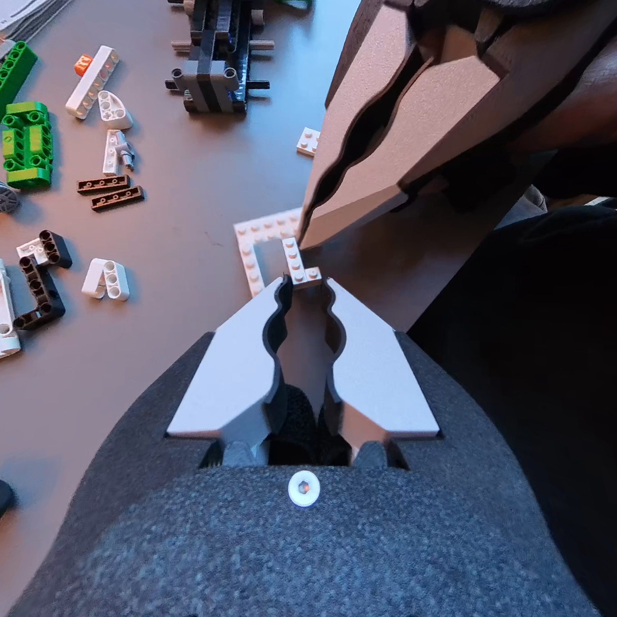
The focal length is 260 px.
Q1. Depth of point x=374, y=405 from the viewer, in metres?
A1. 0.070 m.

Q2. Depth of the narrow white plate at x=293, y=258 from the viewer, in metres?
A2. 0.147 m.

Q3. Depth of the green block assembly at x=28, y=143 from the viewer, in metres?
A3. 0.169 m.

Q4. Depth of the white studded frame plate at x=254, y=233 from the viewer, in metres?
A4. 0.158 m.

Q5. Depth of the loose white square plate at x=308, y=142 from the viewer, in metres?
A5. 0.170 m.

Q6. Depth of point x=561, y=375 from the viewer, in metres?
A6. 0.126 m.

